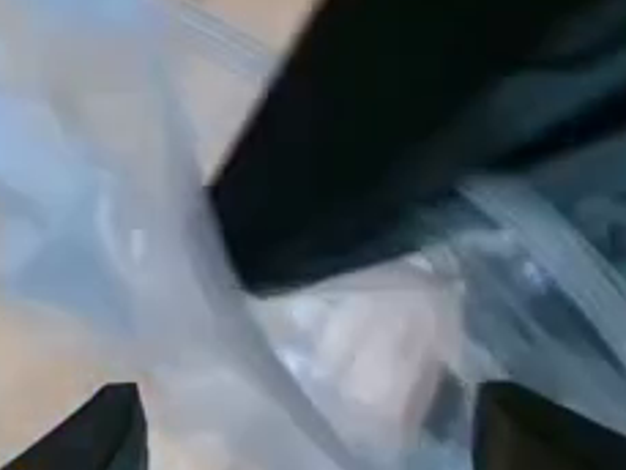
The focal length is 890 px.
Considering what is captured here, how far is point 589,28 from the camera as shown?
0.085 m

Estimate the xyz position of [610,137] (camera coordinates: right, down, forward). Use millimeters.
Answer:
(29, -9, 92)

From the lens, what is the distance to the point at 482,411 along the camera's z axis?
105 mm

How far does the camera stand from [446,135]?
89 millimetres

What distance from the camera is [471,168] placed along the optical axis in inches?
3.58

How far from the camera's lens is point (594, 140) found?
9.1 centimetres

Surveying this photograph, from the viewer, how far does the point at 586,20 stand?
84 mm

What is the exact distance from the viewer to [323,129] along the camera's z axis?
9.6 centimetres

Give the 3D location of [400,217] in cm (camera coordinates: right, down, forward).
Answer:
(0.9, -0.2, 9.4)

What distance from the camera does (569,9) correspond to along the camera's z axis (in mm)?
85

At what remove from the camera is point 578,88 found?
0.288 feet

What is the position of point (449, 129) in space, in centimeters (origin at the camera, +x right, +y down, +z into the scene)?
(1.3, -1.0, 8.9)

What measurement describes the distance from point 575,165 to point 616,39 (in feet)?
0.044
